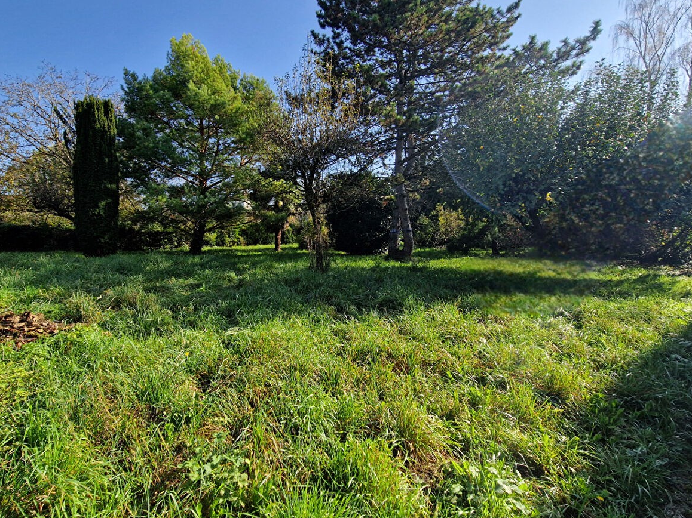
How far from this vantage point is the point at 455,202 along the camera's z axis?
994 centimetres

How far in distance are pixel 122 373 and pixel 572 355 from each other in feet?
14.1

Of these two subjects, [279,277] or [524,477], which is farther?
[279,277]

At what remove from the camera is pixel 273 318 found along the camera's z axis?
3.84 m

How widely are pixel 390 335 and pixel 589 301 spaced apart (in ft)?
12.5

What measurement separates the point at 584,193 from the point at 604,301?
89.1 inches

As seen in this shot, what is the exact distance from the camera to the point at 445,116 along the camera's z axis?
976 cm

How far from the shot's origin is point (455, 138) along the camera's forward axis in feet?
26.9

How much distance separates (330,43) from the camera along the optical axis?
9.71 meters

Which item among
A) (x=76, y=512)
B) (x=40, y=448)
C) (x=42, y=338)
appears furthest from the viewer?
(x=42, y=338)

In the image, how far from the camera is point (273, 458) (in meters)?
1.76

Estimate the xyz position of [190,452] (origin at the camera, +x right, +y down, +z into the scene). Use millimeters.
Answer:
(-914, 1122, 1736)

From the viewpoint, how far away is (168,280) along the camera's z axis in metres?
5.67

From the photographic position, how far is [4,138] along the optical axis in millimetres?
12212

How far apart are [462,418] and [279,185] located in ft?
29.1

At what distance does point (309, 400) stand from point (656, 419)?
2630 mm

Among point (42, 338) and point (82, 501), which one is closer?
point (82, 501)

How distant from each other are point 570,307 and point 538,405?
312 centimetres

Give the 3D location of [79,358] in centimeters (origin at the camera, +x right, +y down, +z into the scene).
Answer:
(-236, 87, 248)

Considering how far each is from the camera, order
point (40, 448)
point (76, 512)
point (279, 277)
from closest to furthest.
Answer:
1. point (76, 512)
2. point (40, 448)
3. point (279, 277)

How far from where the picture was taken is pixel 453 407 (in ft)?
8.01

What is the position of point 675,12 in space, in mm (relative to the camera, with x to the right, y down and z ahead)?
(16216, -12395, 16556)

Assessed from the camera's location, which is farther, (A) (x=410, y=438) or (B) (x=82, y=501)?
(A) (x=410, y=438)
